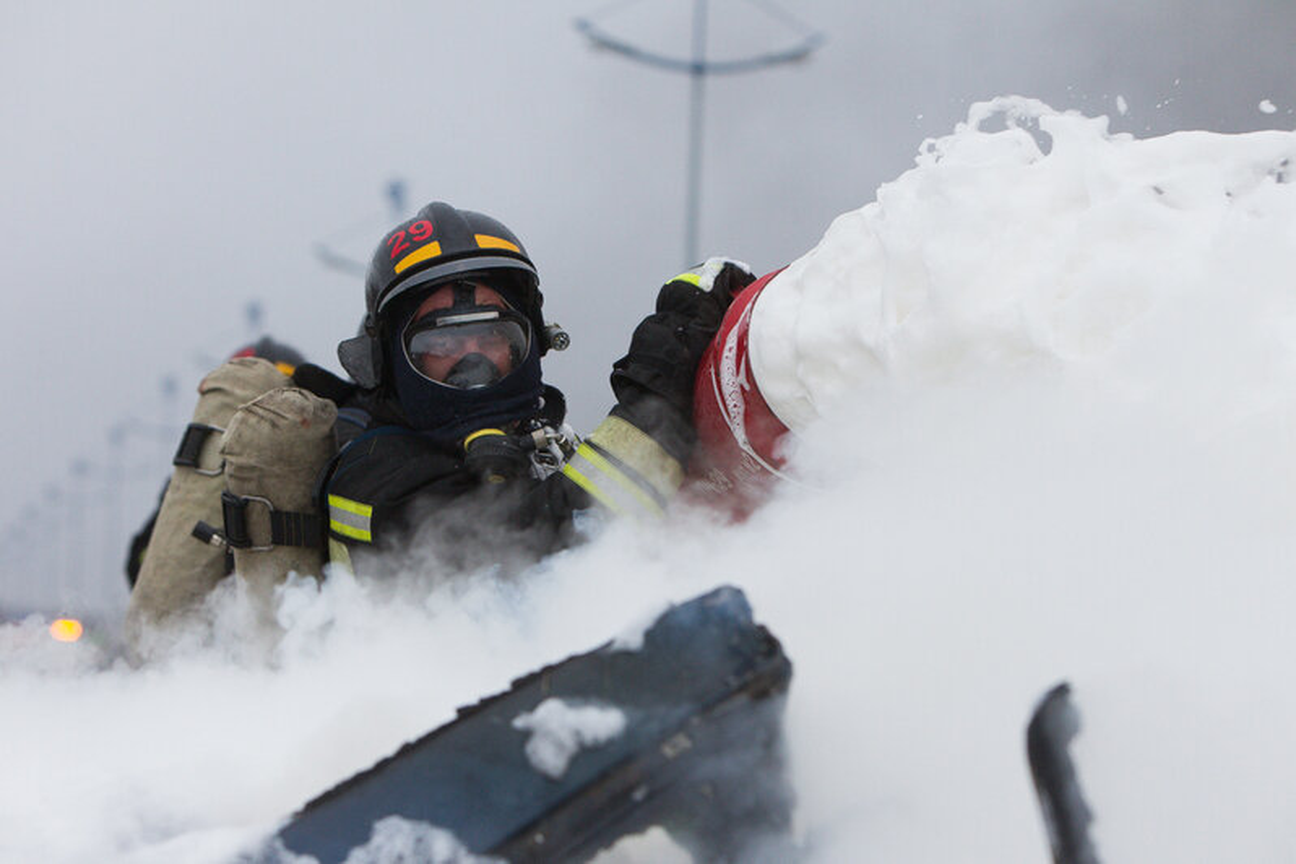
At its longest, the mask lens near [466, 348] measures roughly 0.6 feet.
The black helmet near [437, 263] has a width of 0.9 feet.
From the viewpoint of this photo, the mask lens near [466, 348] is 8.1 feet away.
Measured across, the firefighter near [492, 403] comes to 1.6 feet.
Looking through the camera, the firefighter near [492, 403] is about 7.9 feet away.
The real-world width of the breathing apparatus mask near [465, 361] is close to 0.7 feet.
